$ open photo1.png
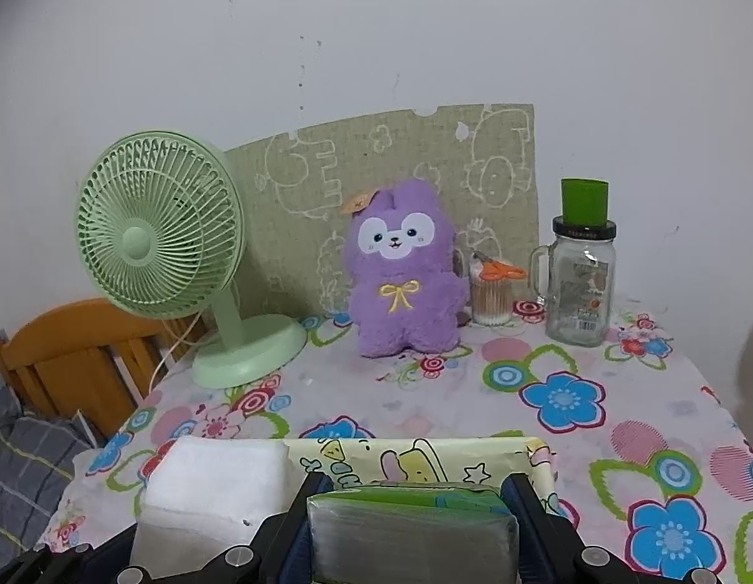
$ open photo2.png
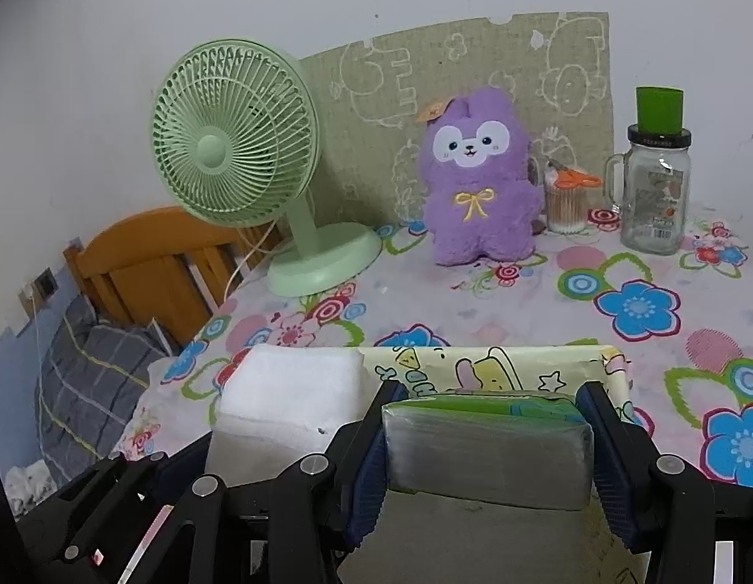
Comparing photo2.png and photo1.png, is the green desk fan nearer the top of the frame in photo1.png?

no

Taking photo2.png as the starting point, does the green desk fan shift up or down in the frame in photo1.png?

down

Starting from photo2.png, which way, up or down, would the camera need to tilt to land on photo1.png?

up

